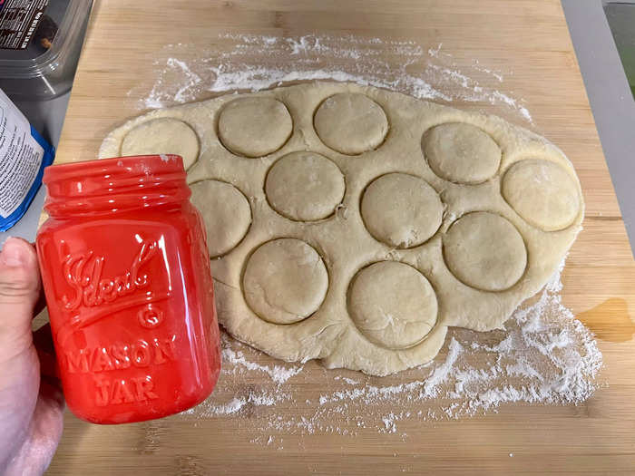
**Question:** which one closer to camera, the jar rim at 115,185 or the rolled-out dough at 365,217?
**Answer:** jar rim

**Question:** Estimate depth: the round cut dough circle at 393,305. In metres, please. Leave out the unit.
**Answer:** 0.438

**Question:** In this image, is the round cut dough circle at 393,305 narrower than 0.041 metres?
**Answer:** No.

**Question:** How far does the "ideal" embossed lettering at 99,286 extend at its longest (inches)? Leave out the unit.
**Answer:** 2.1

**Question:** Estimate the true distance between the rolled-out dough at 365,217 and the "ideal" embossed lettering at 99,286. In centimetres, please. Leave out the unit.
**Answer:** 21.7

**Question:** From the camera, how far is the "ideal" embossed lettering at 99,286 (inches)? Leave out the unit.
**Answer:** 12.3

